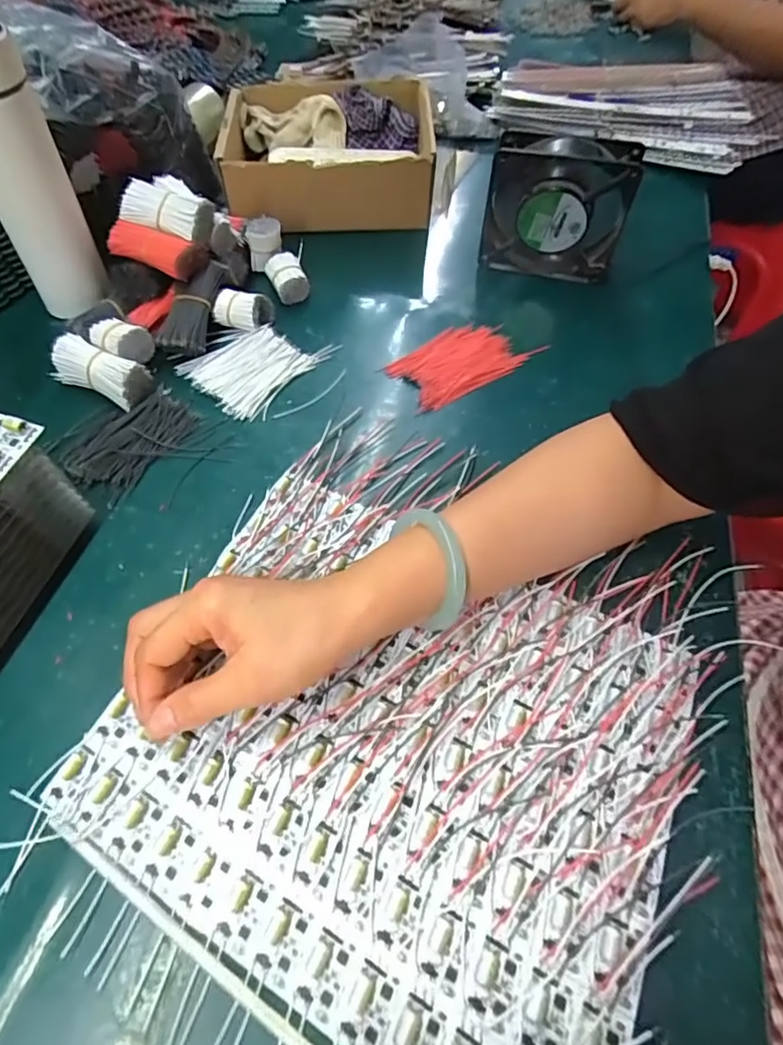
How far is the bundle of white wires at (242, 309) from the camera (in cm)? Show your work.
Endpoints: (213, 306), (273, 316)
True size ≈ 5.6 cm
Size in pixels = √((273 − 213)² + (316 − 306)²) = 61 px
Focal length ≈ 570 px
Distance from the camera = focal length × true size ÷ size in pixels = 570 × 5.6 ÷ 61 = 52.3 cm
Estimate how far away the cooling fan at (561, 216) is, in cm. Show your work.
Endpoints: (487, 194), (627, 218)
True size ≈ 12.9 cm
Size in pixels = √((627 − 487)² + (218 − 194)²) = 142 px
Distance from the camera = focal length × true size ÷ size in pixels = 570 × 12.9 ÷ 142 = 51.8 cm
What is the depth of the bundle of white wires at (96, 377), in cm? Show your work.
Endpoints: (52, 346), (151, 393)
True size ≈ 9.1 cm
Size in pixels = √((151 − 52)² + (393 − 346)²) = 110 px
Distance from the camera = focal length × true size ÷ size in pixels = 570 × 9.1 ÷ 110 = 47.2 cm
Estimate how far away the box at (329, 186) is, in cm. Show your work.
Endpoints: (214, 156), (436, 156)
True size ≈ 24.6 cm
Size in pixels = 436 − 214 = 222 px
Distance from the camera = focal length × true size ÷ size in pixels = 570 × 24.6 ÷ 222 = 63.2 cm
